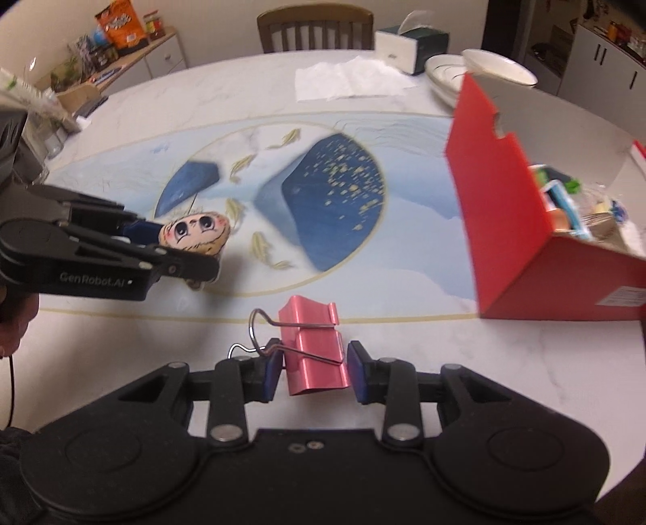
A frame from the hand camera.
- Does the gap between the lens and the pink binder clip at column 315, row 347 exceed 3 in? True or false?
- True.
- What's the camera depth reading for the red open box at column 497, row 218 (inches)? No need to be exact.
- 7 in.
- What distance separates the surface at column 107, row 81 from the camera (inches)? No need to be exact.
- 23 in.
- quick check: the surface at column 483, row 117 or the surface at column 305, row 366 closer to cam?
- The surface at column 305, row 366.
- What is the distance between the camera and the surface at column 337, row 410 (inches)? No need to be exact.
- 7 in.
